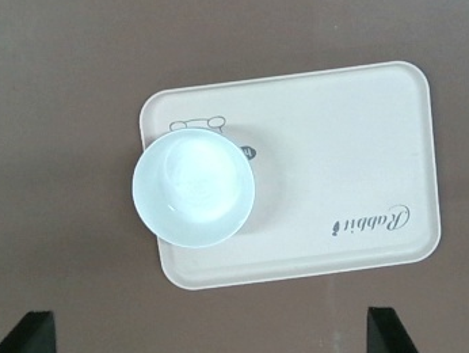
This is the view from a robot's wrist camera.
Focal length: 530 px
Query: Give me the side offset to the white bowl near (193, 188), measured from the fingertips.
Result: Probably 5 centimetres to the left.
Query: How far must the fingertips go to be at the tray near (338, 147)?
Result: I estimate 41 centimetres.
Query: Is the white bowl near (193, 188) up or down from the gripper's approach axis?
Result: Go down.
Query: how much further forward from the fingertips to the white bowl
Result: 38 centimetres or so.
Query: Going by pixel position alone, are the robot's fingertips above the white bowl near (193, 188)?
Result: No.
